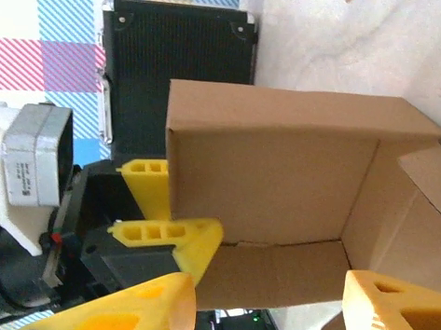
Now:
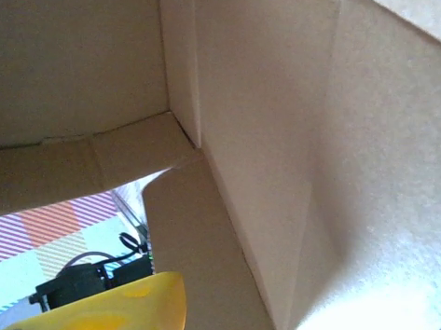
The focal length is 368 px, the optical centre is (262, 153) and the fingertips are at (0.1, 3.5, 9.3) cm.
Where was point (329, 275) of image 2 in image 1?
out of view
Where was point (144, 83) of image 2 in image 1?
[330, 216]
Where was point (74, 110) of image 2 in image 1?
[271, 226]
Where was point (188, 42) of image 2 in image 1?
[390, 217]
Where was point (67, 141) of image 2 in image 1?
[255, 247]
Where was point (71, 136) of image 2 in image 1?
[258, 243]
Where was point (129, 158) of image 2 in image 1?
[301, 279]
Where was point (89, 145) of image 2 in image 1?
[271, 257]
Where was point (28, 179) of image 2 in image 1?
[225, 280]
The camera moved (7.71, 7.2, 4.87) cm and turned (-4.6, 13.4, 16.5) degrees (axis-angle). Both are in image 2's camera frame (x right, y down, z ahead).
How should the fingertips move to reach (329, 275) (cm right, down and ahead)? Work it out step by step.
Match in image 1: out of view, so can't triangulate
Depth by eye ≈ 10.0 cm
Right of the camera = (x - centre x) × depth / focal length = (329 - 262) × 10.0 / 368 = 1.8 cm
Down from the camera = (y - centre y) × depth / focal length = (275 - 153) × 10.0 / 368 = 3.3 cm
From the fingertips = (right, down, depth) - fingertips = (1.8, 3.3, 10.0) - (0.1, 3.5, 9.3) = (1.7, -0.2, 0.7) cm
Would closing now pinch that exact spot? maybe
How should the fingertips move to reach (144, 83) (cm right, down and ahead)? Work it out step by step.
Match in image 1: (330, 216)
Lens distortion: small
Corrected for the turn = (330, 216) rotated by (4.6, -13.4, -16.5) degrees = (255, 176)
Shift in x = 255 - 144 = 111 px
Pixels from centre = 255 - 262 = -7 px
Depth = (focal length × move right - pixels from centre × move ahead) / shift = (368 × 7.71 - (-7) × 4.87) / 111 = (2837.28 - (-34.09)) / 111 = 2871.37 / 111 = 25.9 cm
Right of the camera = (x - centre x) × depth / focal length = (144 - 262) × 25.9 / 368 = -8.3 cm
Down from the camera = (y - centre y) × depth / focal length = (83 - 153) × 25.9 / 368 = -4.9 cm
From the fingertips = (right, down, depth) - fingertips = (-8.3, -4.9, 25.9) - (0.1, 3.5, 9.3) = (-8.4, -8.4, 16.6) cm
Would closing now pinch that exact spot? no
